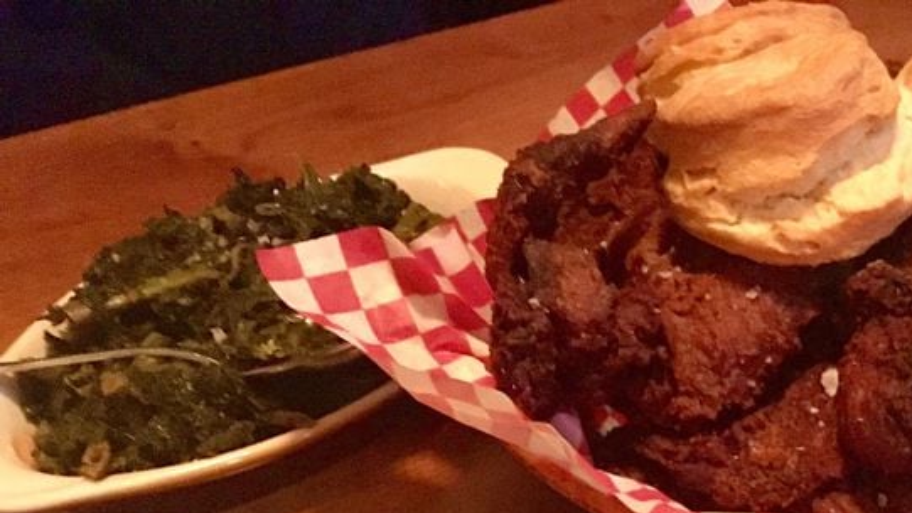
In this picture, how far from the camera is the braised greens at (208, 321) in millimeters?
Roughly 564 millimetres.
